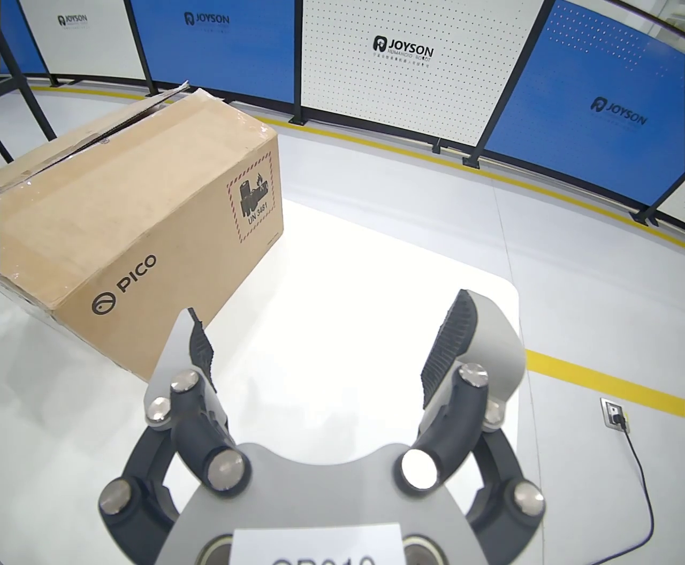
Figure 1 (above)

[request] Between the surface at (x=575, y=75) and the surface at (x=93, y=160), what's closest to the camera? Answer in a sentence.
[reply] The surface at (x=93, y=160) is nearer.
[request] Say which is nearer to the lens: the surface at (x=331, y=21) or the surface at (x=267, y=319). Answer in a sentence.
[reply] I'd say the surface at (x=267, y=319).
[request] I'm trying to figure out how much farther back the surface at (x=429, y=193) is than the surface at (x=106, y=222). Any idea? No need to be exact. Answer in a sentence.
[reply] The surface at (x=429, y=193) is farther by 1437 millimetres.
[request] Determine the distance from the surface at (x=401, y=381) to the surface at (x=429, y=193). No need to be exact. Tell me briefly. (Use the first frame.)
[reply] Roughly 1574 millimetres in a straight line.
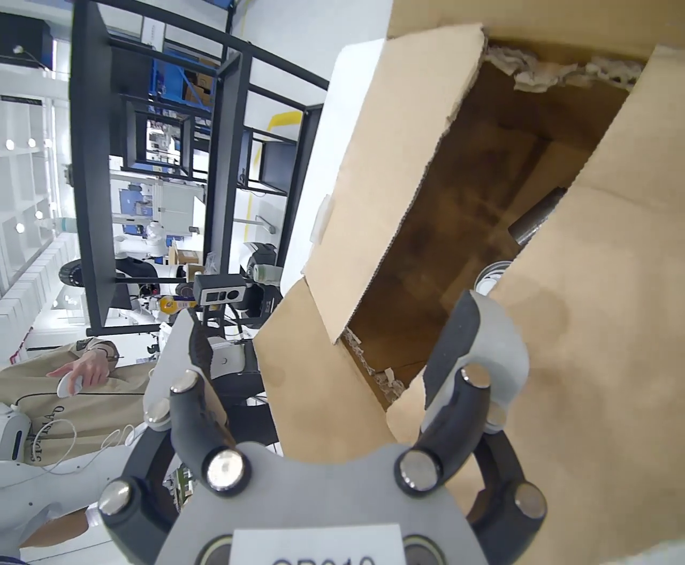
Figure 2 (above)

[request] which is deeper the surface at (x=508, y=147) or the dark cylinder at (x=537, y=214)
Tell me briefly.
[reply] The surface at (x=508, y=147), by depth.
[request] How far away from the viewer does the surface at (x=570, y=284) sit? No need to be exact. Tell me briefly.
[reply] About 105 millimetres from the camera.
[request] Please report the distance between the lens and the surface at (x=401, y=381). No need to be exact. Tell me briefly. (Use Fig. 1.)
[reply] Estimated at 314 millimetres.
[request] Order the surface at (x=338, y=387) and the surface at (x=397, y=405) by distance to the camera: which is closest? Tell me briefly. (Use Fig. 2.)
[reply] The surface at (x=397, y=405), it seems.
